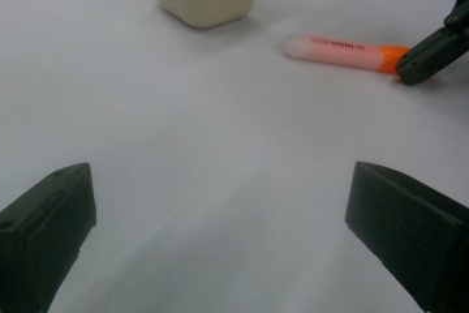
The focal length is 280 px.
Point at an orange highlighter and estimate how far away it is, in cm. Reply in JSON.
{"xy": [306, 47], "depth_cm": 23.5}
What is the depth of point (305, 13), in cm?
30.8
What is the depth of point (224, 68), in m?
0.232
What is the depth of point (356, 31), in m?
0.288
